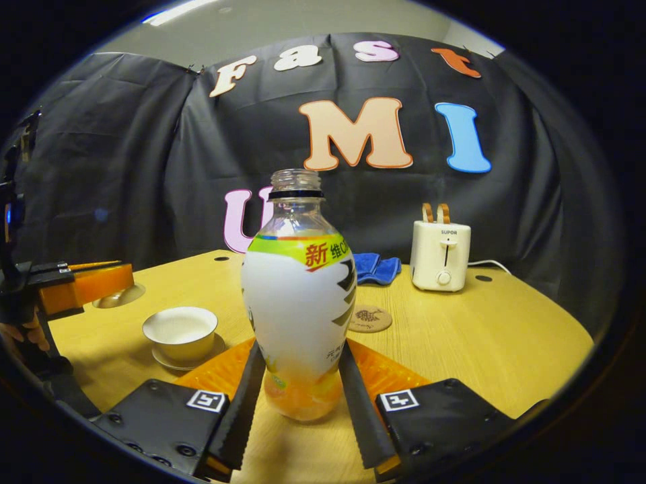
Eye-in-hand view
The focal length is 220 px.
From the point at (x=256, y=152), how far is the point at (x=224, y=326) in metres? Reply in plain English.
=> Best guess: 0.76 m.
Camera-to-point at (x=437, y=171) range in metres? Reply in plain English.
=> It's roughly 0.64 m from the lens.
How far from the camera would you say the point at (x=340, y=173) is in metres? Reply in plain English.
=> It's 0.74 m away.
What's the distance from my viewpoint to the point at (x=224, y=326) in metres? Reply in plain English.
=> Depth: 0.30 m.
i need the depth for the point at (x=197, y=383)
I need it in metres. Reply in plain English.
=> 0.07 m, roughly.
